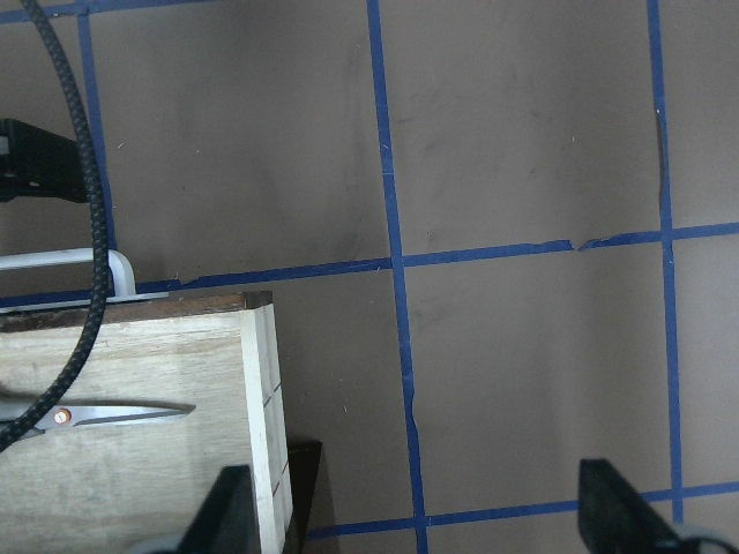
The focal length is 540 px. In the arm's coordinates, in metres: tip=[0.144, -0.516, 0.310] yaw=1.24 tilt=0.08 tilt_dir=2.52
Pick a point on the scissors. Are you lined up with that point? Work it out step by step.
Scissors: at (67, 416)
Where the gripper would land: (381, 333)
Error right in the picture ≈ -0.207 m
Error up in the picture ≈ -0.032 m
Picture right, in the arm's axes = (cos(yaw), sin(yaw)) = (cos(1.24), sin(1.24)) = (0.325, 0.946)
Picture up, in the arm's axes = (-sin(yaw), cos(yaw)) = (-0.946, 0.325)
Move = error right × picture right + error up × picture up = -0.207 × (0.325, 0.946) + (-0.032) × (-0.946, 0.325) = (-0.037, -0.206) m
New position = tip + move = (0.144, -0.516) + (-0.037, -0.206) = (0.107, -0.722) m
Distance to move = √((-0.037)² + (-0.206)²) = 0.209 m
Lined up (within 0.02 m)? 0.209 ≥ 0.02, so no
